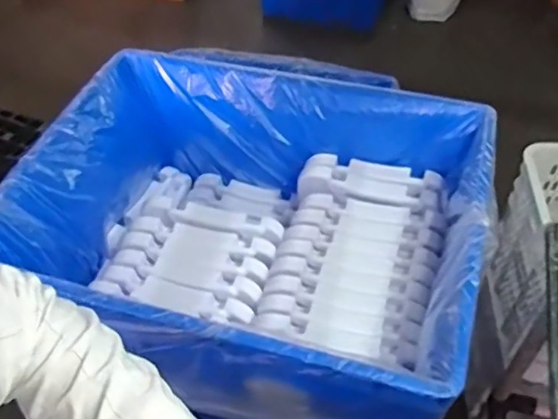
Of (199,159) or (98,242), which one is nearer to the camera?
(98,242)

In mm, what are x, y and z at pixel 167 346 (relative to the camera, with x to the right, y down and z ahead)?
(-150, 184, 715)

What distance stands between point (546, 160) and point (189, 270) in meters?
0.743

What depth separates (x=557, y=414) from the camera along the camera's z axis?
0.563 m

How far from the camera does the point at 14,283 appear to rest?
38.4 centimetres

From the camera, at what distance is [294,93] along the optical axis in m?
1.046

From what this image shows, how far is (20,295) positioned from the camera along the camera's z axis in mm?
382

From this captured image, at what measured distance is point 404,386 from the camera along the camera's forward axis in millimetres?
614

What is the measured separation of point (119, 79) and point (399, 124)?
559 mm

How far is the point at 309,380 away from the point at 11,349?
16.89 inches

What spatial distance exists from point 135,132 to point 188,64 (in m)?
0.194

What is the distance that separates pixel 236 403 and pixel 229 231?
12.46 inches

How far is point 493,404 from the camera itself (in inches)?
41.69

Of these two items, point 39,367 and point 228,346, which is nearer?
point 39,367

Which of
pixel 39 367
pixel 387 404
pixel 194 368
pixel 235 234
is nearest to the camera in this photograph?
pixel 39 367

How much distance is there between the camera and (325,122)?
3.521 ft

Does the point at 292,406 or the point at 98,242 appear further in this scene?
the point at 98,242

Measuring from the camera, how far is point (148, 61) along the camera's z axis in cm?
113.2

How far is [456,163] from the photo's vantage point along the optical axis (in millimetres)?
1019

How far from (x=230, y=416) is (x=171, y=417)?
1.529ft

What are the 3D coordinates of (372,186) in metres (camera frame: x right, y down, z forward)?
(0.176, -0.041, 1.052)

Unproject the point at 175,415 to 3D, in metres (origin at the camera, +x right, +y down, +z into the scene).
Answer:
(-0.076, 0.150, 0.386)

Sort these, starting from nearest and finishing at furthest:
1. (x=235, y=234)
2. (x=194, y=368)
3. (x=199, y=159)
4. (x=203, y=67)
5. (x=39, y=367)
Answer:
1. (x=39, y=367)
2. (x=194, y=368)
3. (x=235, y=234)
4. (x=203, y=67)
5. (x=199, y=159)
